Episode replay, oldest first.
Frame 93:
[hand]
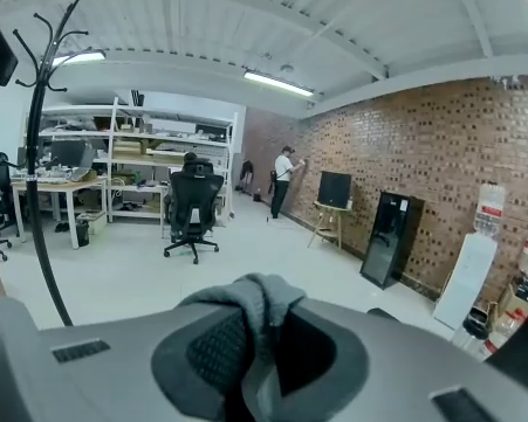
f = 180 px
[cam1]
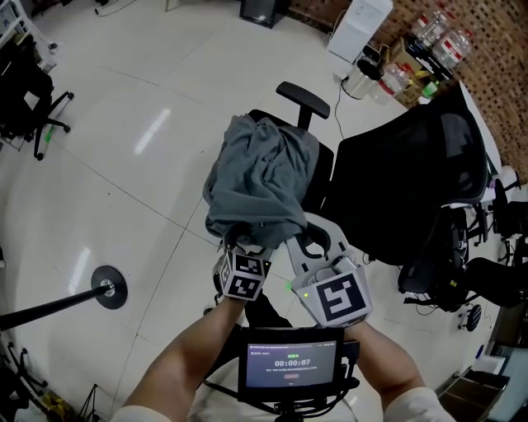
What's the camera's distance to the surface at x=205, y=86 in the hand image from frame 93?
2.85 metres
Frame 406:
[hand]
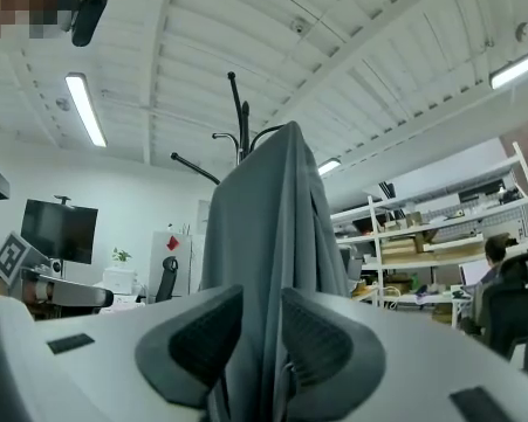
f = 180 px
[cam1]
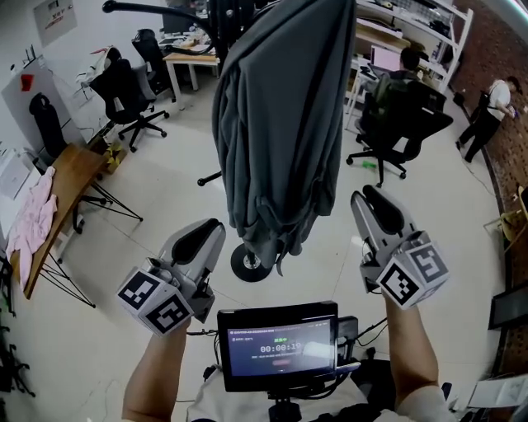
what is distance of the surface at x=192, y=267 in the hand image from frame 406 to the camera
2.60 metres
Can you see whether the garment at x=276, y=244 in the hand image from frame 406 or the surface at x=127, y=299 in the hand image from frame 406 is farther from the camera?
The surface at x=127, y=299 in the hand image from frame 406
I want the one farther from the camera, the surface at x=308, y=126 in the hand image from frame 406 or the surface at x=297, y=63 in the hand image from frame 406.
The surface at x=308, y=126 in the hand image from frame 406
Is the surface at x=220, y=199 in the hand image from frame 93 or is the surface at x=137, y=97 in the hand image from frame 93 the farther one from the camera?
The surface at x=137, y=97 in the hand image from frame 93
